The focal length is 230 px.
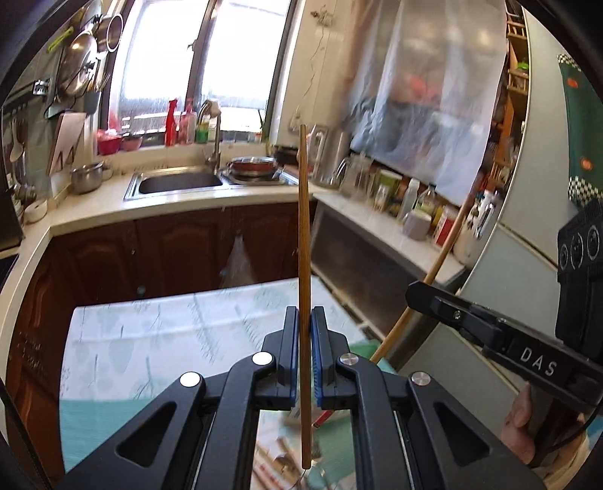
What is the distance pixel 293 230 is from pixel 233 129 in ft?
2.56

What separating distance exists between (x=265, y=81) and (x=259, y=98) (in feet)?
0.42

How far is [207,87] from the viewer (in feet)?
3.31

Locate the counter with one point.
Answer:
[94,213]

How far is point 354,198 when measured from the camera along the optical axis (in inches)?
40.04

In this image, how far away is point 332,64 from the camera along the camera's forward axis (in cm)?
113.1

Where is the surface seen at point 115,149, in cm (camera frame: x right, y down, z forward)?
(-96.3, -55.7, 82.7)

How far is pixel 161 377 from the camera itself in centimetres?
31.9

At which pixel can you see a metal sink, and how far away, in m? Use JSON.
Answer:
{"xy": [177, 184], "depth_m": 0.884}

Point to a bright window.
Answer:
[211,60]

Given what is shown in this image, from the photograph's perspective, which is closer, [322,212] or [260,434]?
[260,434]

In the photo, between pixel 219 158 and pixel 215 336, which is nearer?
pixel 215 336

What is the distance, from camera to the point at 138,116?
0.92m

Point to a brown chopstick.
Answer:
(303, 234)

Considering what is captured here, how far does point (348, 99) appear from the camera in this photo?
1.17 meters

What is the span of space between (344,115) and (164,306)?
1372 mm

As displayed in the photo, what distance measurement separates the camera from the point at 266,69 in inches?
43.16

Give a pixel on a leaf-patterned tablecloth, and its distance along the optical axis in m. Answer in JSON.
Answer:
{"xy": [158, 332], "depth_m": 0.398}

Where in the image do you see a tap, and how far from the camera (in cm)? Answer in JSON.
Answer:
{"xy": [217, 146], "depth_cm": 106.0}

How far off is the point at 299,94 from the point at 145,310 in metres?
1.40

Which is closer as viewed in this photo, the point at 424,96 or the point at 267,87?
the point at 424,96

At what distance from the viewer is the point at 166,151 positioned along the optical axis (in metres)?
1.01

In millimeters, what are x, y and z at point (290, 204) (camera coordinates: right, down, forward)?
(-41, -220, 976)
